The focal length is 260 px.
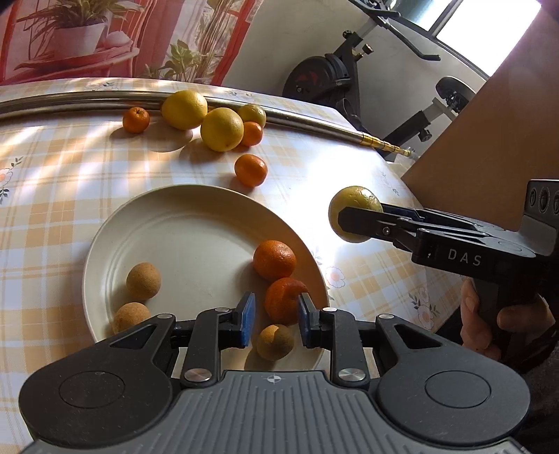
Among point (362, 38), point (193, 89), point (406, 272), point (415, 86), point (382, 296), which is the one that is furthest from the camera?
point (415, 86)

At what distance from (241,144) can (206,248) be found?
0.186m

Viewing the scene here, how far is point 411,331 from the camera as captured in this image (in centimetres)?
7.9

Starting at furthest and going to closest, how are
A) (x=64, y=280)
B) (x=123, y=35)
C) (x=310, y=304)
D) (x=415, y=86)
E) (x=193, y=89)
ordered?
1. (x=415, y=86)
2. (x=123, y=35)
3. (x=193, y=89)
4. (x=64, y=280)
5. (x=310, y=304)

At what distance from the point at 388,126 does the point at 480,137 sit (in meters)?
0.898

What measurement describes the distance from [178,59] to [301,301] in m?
0.895

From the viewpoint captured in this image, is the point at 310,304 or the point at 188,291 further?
the point at 188,291

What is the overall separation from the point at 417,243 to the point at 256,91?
159.1 cm

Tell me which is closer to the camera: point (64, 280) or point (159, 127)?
point (64, 280)

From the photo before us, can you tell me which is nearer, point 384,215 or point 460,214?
point 384,215

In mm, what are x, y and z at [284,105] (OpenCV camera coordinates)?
(21, -284, 519)

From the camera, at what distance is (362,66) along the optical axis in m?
1.200

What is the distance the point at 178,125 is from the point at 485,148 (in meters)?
0.592

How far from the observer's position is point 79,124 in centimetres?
23.9

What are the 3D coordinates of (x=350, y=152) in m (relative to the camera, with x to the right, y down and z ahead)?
(0.156, -0.173, 0.503)

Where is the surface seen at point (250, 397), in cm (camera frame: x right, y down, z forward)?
(-0.6, 3.8, 5.3)

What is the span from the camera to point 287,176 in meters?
0.349

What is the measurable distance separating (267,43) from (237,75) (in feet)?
0.854

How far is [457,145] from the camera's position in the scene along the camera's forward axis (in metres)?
0.462

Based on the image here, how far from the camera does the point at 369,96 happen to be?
48.96 inches

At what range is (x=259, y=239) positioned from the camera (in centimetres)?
25.1

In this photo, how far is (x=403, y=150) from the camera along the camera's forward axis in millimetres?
661

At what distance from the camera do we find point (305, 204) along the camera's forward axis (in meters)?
0.329
